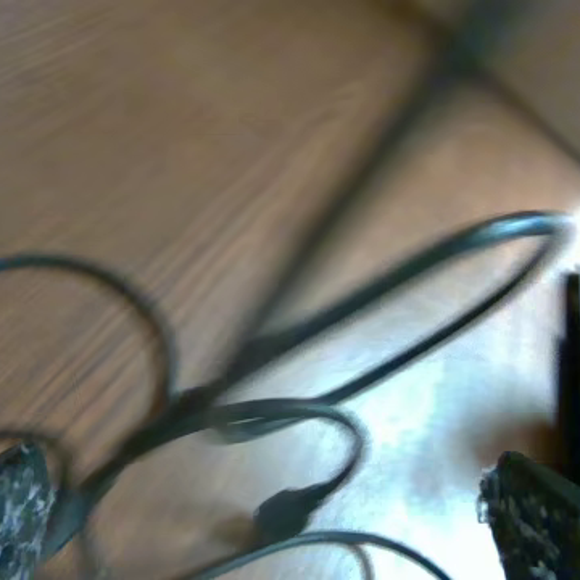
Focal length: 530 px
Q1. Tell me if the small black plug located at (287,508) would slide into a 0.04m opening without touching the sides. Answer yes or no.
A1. yes

